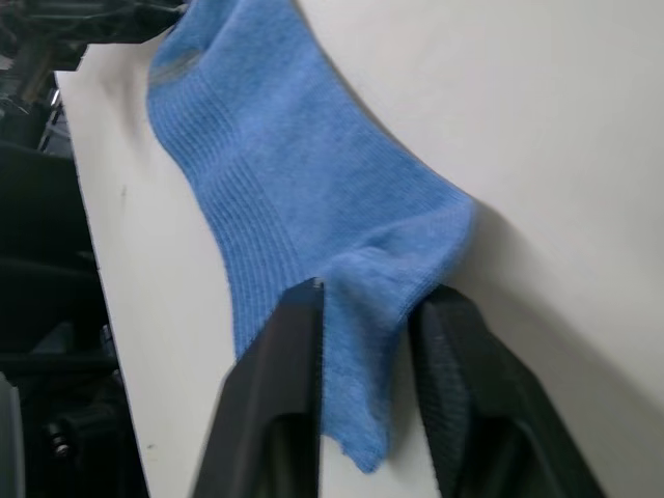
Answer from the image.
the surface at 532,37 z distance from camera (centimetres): 9.4
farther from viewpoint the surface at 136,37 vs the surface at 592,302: surface at 136,37
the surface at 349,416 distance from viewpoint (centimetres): 9.7
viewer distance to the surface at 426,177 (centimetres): 10.1
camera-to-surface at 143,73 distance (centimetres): 23.1
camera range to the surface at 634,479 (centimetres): 7.5
